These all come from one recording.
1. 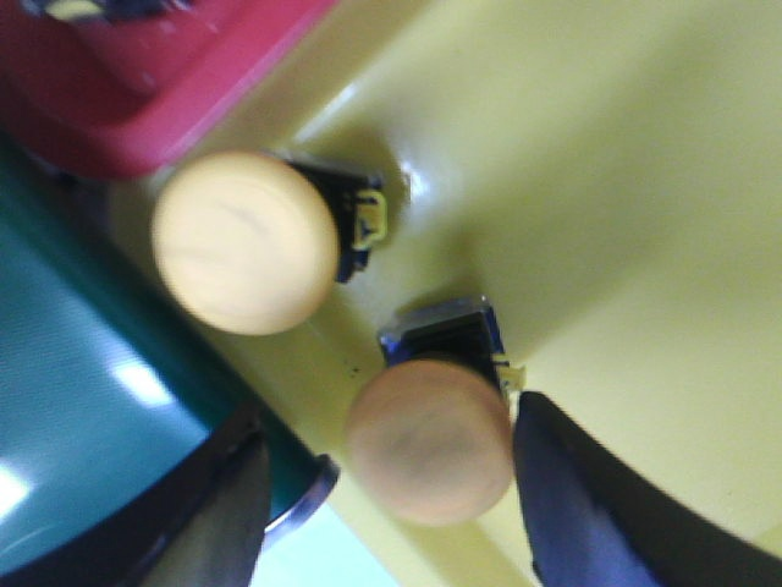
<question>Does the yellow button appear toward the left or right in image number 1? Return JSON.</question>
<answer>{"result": "left"}</answer>
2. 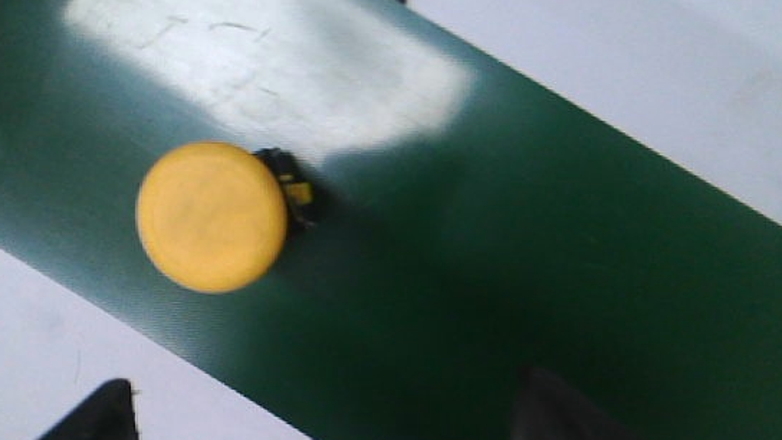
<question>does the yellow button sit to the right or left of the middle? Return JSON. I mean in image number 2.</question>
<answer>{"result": "left"}</answer>
